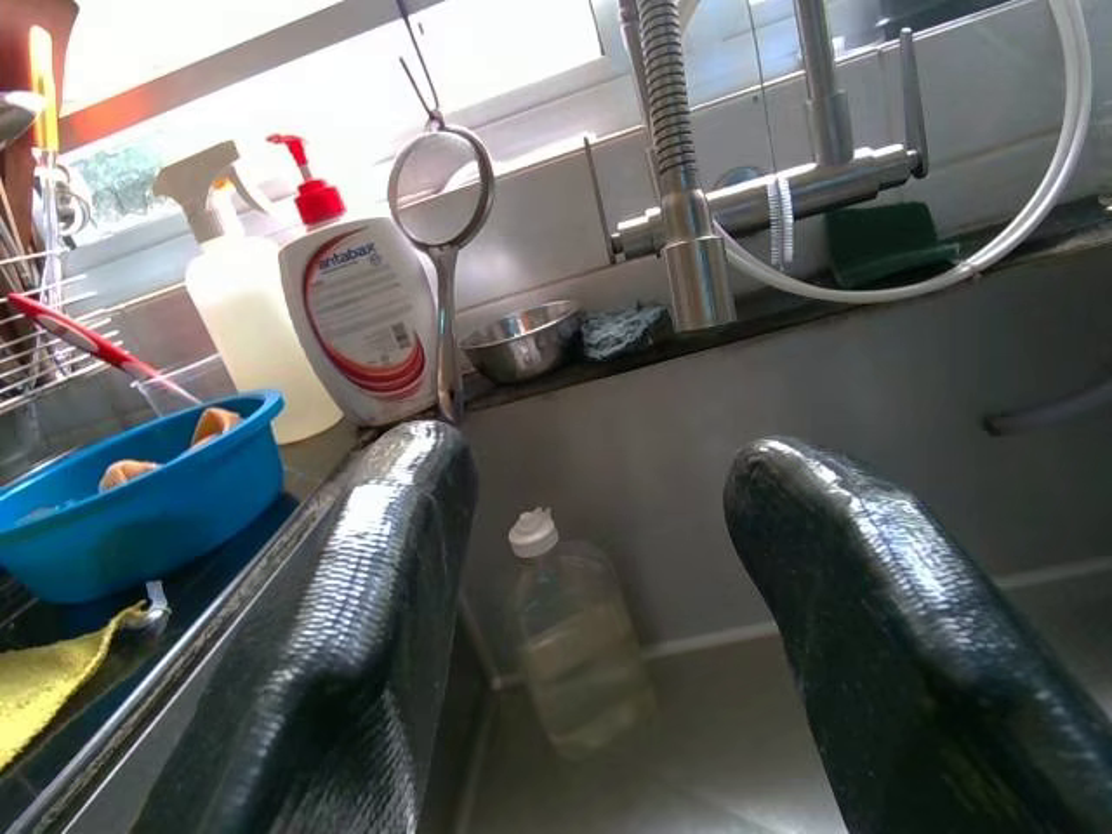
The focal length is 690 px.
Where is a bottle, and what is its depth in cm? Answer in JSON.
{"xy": [577, 642], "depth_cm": 43.8}
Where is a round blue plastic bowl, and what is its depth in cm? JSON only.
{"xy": [94, 546], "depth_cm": 30.8}
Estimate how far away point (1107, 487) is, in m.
0.440
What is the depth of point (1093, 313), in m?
0.406
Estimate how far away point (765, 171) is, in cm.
44.7
